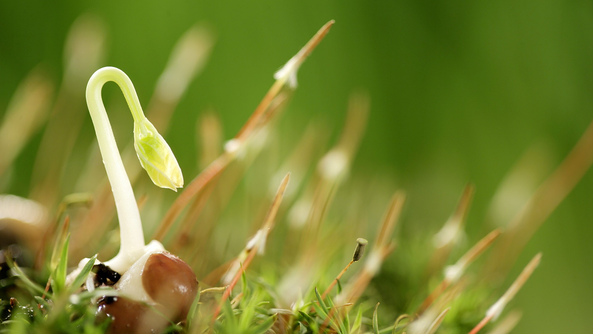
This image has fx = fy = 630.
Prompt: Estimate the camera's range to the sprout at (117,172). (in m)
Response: 0.088 metres

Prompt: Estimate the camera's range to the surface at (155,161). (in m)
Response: 0.088 metres

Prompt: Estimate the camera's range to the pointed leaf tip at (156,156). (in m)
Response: 0.088 metres

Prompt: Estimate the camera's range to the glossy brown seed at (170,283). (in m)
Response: 0.080 metres

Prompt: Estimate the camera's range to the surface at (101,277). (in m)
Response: 0.085 metres

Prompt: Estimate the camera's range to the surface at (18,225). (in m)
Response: 0.112 metres

